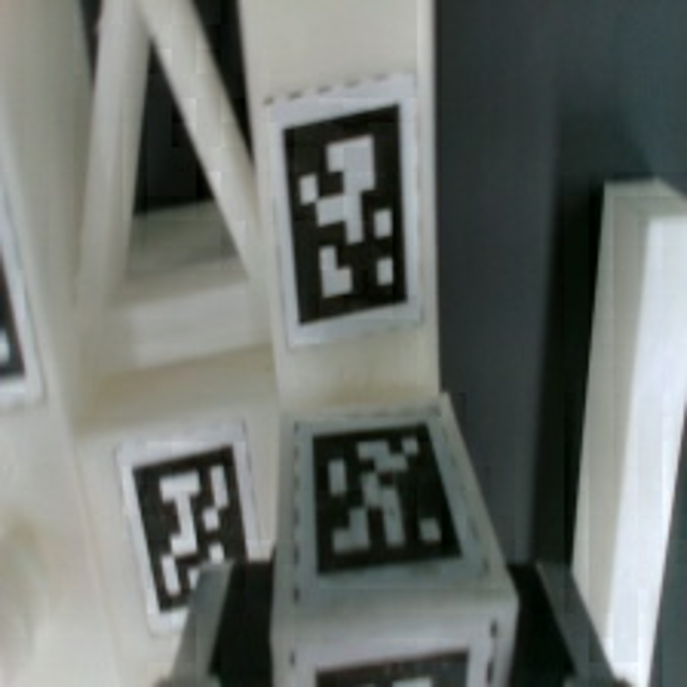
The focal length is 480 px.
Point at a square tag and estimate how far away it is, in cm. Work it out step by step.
Location: (345, 157)
Edges: (278, 216), (415, 203)
Apparent span = sqrt((415 - 278)^2 + (216 - 203)^2) = 138 px
Real span ≈ 3.3 cm
Depth = focal length * real span / apparent span = 480 * 3.3 / 138 = 11.5 cm
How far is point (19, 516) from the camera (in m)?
0.137
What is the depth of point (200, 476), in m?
0.137
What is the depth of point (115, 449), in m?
0.134
